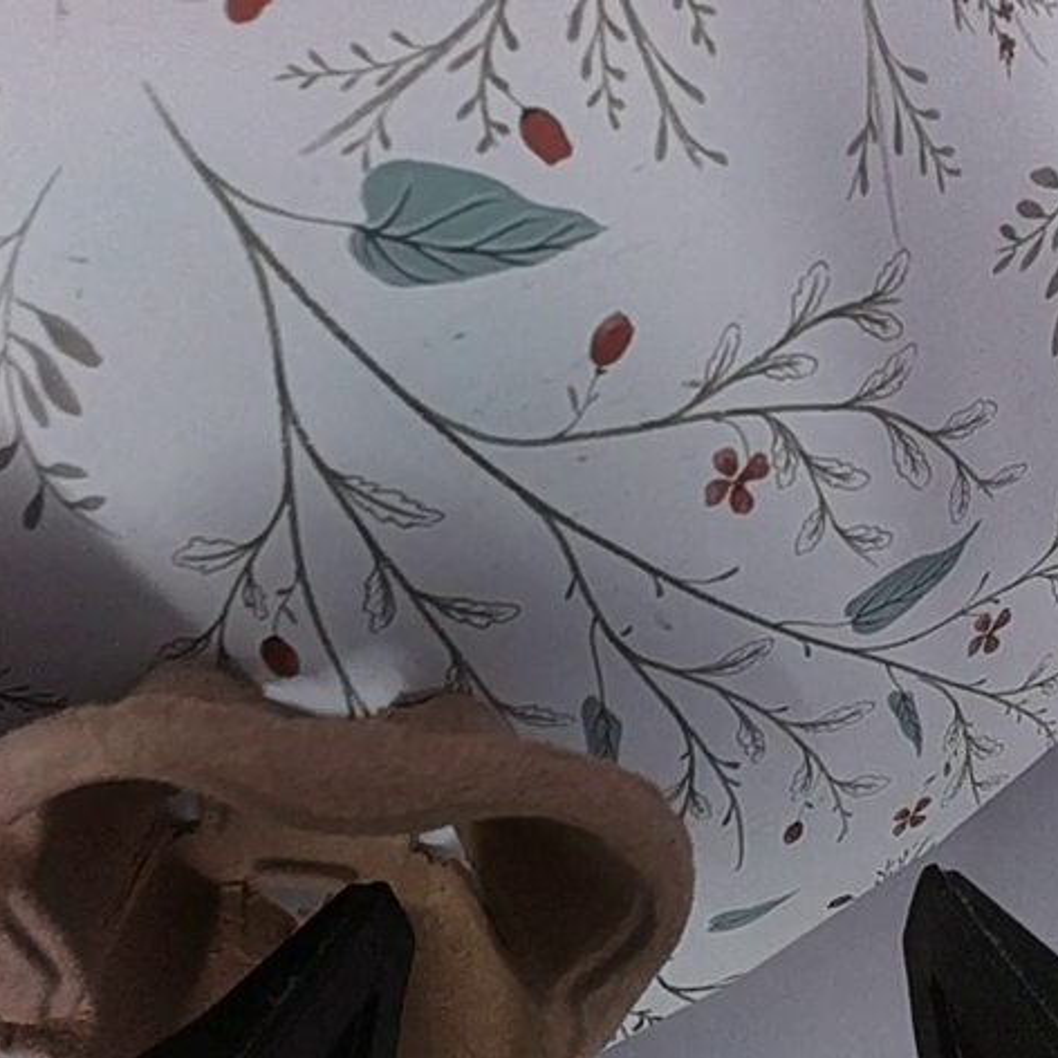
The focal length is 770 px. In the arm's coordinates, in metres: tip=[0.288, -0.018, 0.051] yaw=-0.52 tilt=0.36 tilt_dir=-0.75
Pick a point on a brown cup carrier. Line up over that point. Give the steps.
Brown cup carrier: at (97, 913)
Where the gripper would land: (638, 894)
Gap right in the image: about -0.078 m
Gap up in the image: about 0.007 m (as if seen from straight overhead; perspective puts the point's pixel below the landing spot)
Image right, in the arm's axes = (cos(yaw), sin(yaw)) = (cos(-0.52), sin(-0.52)) = (0.868, -0.497)
Image up, in the arm's axes = (-sin(yaw), cos(yaw)) = (0.497, 0.868)
Move = gap right * image right + gap up * image up = -0.078 * (0.868, -0.497) + 0.007 * (0.497, 0.868) = (-0.064, 0.045) m
New position = tip + move = (0.288, -0.018) + (-0.064, 0.045) = (0.224, 0.027) m
Length of the move = sqrt((-0.064)^2 + 0.045^2) = 0.078 m
Already lined up (within 0.02 m)? 0.078 >= 0.02, so no
